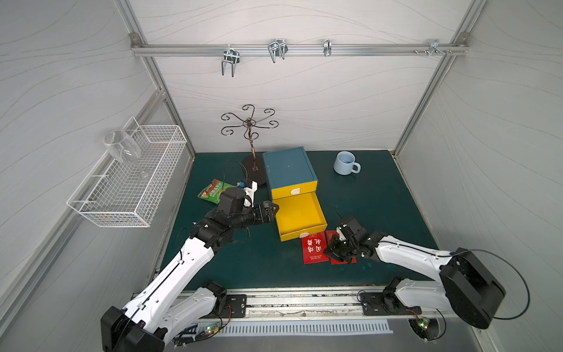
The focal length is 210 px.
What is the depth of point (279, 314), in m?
0.74
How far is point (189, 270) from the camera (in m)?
0.46
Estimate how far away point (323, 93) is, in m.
0.98
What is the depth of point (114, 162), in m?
0.66
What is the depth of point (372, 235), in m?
0.66
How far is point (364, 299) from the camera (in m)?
0.76
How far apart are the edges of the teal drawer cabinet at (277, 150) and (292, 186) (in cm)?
20.0
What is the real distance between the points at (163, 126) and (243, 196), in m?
0.44
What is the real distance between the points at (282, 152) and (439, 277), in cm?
66.3
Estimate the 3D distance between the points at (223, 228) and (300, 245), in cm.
45.6
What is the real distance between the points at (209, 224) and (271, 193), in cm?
32.0
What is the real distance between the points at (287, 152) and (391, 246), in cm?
52.9
